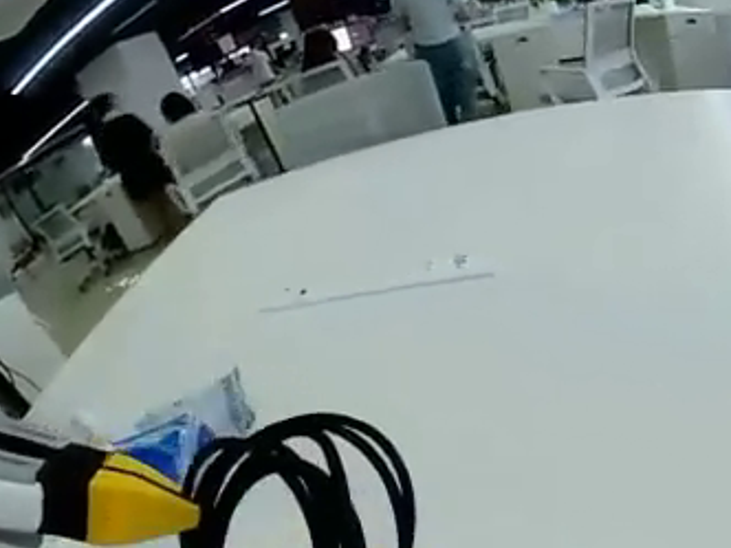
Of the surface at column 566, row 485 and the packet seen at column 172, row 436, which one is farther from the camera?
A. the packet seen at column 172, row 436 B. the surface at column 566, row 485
A.

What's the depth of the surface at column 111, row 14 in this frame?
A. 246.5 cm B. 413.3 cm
B.

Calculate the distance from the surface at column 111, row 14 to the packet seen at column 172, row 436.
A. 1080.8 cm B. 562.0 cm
B.

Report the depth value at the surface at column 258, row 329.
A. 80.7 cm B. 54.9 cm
B.

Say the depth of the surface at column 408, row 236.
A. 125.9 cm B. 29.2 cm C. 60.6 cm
C.

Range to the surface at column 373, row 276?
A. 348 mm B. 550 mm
B.

